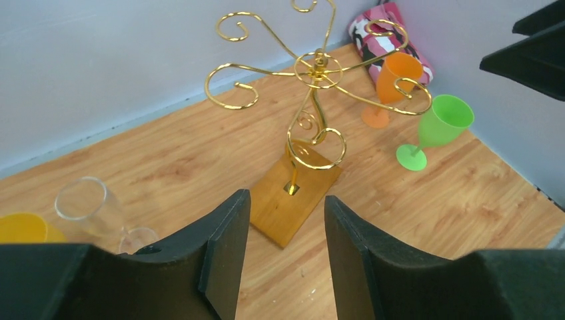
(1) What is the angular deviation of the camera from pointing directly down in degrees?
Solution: 32°
